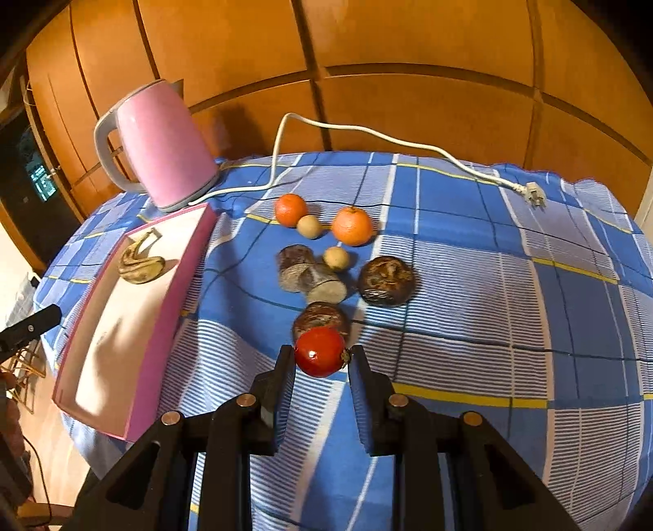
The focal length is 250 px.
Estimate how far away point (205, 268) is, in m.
0.231
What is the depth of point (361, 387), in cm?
8.6
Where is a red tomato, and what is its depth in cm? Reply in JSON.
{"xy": [320, 354], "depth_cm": 11.0}
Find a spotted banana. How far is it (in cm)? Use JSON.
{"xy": [137, 270], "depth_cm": 24.8}
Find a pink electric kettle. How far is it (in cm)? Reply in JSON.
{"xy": [168, 155], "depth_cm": 31.3}
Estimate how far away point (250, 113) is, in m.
0.399
